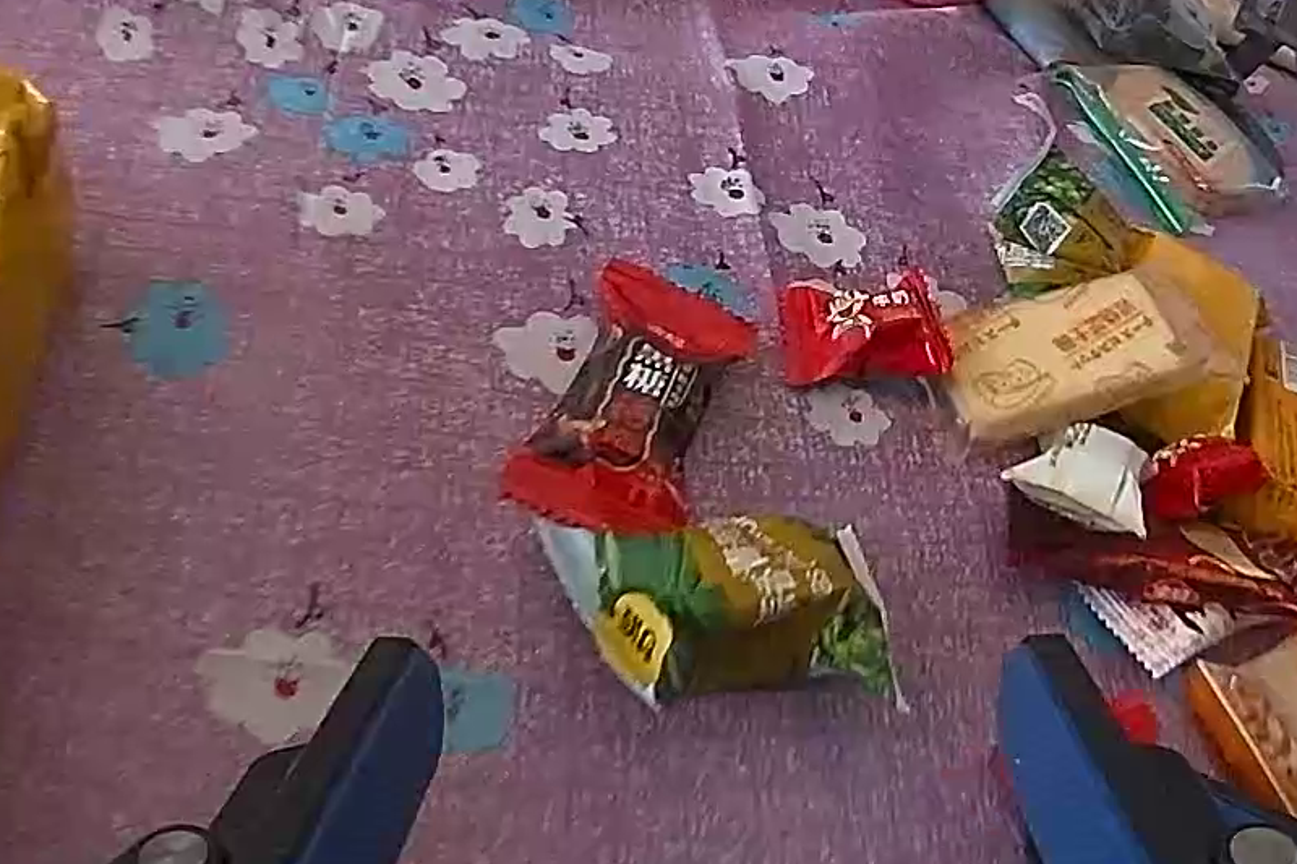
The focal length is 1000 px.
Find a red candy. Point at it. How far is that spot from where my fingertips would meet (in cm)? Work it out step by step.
Where the fingertips would meet: at (715, 651), depth ≈ 13.1 cm
Red candy: at (843, 333), depth ≈ 23.5 cm
Forward = object depth - fingertip depth = 23.5 - 13.1 = 10.4 cm
Right of the fingertips ≈ 3.0 cm
Down from the fingertips ≈ -4.8 cm
Distance = √(forward² + right² + down²) = √(10.4² + 3.0² + (-4.8)²) = 11.8 cm
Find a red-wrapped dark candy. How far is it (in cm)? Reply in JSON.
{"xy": [600, 464], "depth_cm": 19.8}
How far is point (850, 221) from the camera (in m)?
0.28
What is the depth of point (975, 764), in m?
0.19
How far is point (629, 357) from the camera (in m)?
0.21
